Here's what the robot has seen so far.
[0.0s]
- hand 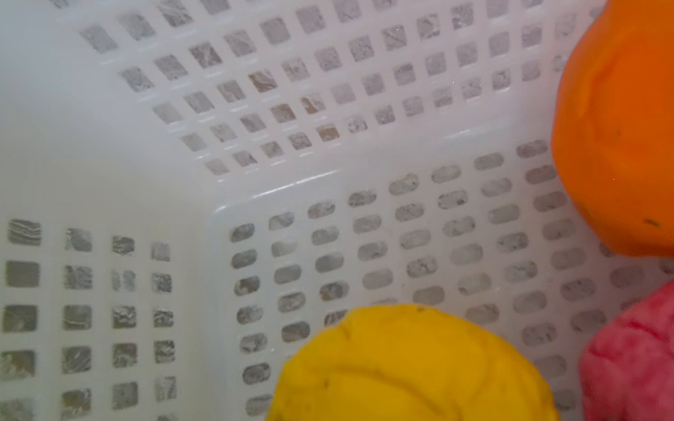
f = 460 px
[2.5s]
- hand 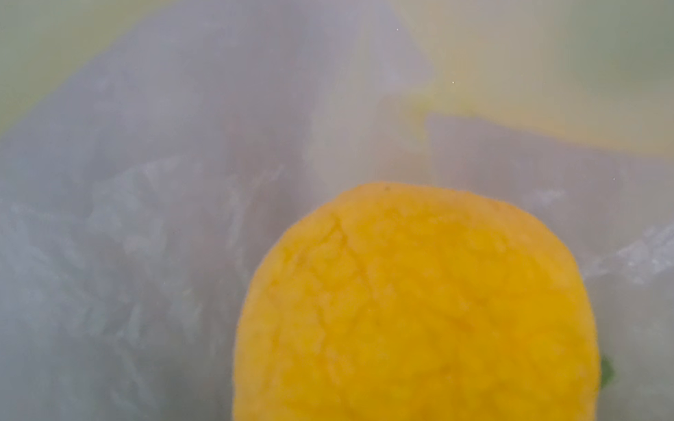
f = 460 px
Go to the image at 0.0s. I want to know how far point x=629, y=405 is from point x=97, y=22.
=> It comes to 146 mm.
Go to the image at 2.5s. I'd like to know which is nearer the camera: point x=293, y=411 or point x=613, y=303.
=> Point x=293, y=411, I think.
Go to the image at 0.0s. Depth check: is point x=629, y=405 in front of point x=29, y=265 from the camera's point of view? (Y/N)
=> Y
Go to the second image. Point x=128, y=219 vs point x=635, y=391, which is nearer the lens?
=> That's point x=635, y=391.
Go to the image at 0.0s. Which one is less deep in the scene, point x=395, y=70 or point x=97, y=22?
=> I'd say point x=97, y=22.
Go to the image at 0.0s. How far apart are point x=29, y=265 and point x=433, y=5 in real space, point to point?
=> My estimate is 124 mm.
